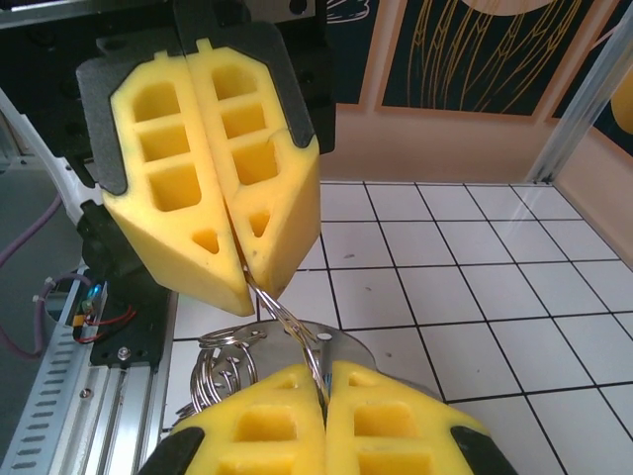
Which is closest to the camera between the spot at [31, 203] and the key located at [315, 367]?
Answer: the key located at [315, 367]
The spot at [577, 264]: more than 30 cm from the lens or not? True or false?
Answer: true
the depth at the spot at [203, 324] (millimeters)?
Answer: 463 mm
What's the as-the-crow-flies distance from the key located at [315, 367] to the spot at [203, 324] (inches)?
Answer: 16.0 in
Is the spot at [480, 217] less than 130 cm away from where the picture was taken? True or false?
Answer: true
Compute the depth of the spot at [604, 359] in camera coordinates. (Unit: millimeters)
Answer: 498 mm
